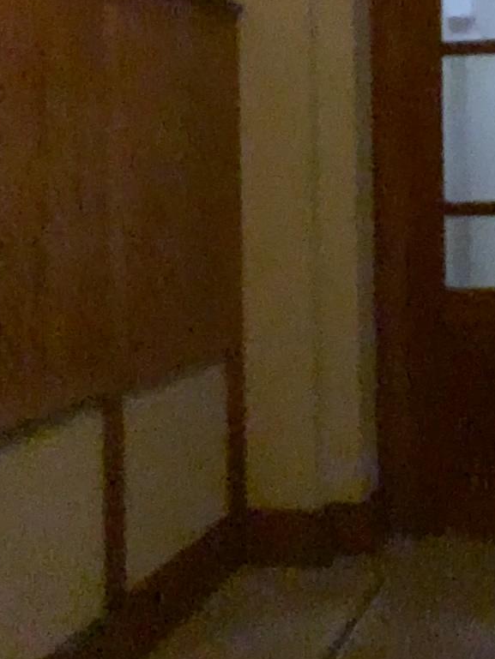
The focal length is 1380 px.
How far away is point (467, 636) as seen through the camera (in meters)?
4.57

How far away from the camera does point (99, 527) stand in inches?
172

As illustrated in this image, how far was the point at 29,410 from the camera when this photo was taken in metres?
3.82

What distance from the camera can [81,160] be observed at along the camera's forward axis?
4.08 metres

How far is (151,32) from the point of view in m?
4.60

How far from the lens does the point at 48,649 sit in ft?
13.0
